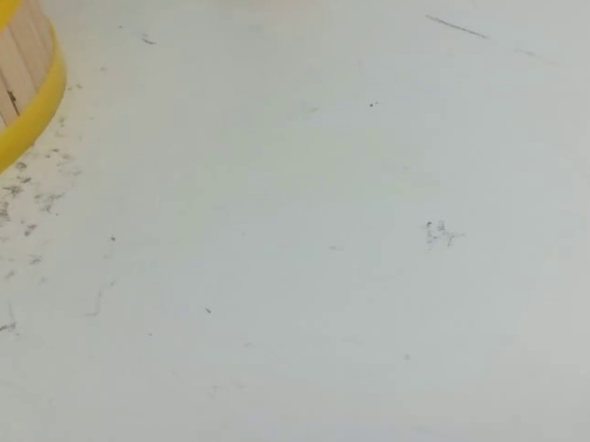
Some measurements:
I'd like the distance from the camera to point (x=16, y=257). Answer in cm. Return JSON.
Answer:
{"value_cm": 34.0}
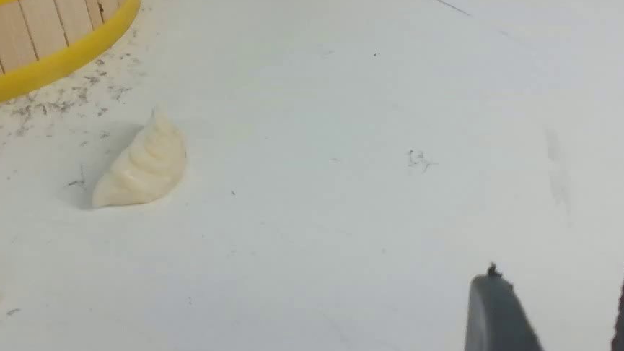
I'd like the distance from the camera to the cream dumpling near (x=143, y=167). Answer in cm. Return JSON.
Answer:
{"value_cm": 29.6}
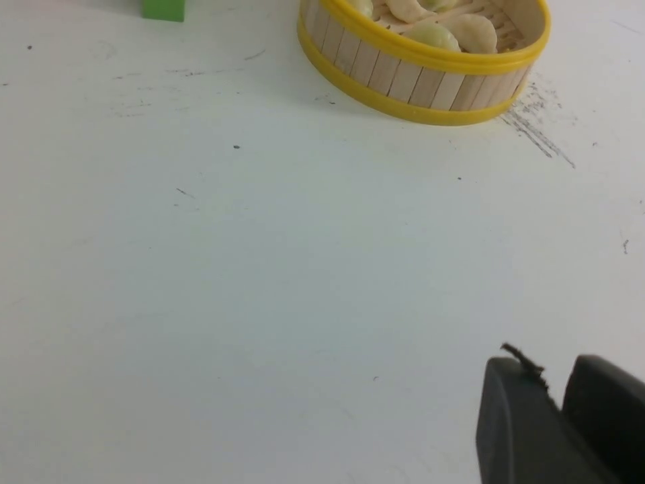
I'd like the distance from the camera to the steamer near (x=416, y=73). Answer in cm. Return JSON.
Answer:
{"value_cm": 49.1}
